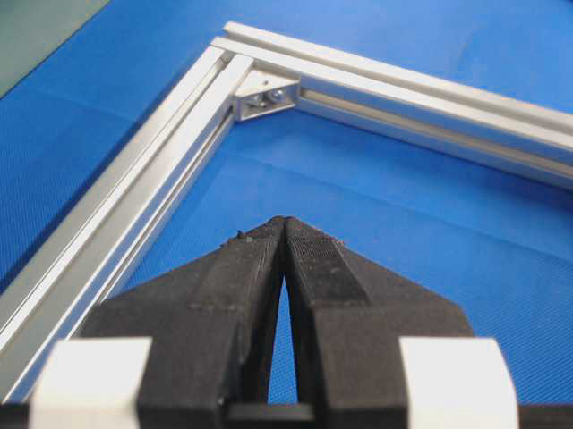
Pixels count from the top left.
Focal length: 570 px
**Question:** Distance of the corner bracket located at (265,97) from the lens, in cm?
**Answer:** about 34 centimeters

**Question:** How far does the point at (97,385) lie from the point of view of this shot, in cm?
**Answer:** about 7 centimeters

**Question:** What distance separates the point at (60,374) from the camera, in cm?
**Answer:** about 7 centimeters

**Question:** Need depth of the point at (509,332) from the camera. In cm, please.
**Answer:** about 25 centimeters

**Question:** How far apart, point to point, are the point at (509,332) and the point at (102,159), in cm?
**Answer:** about 23 centimeters

**Question:** how far away is the point at (15,53) from the camera in this shot
In cm, please.
**Answer:** about 38 centimeters

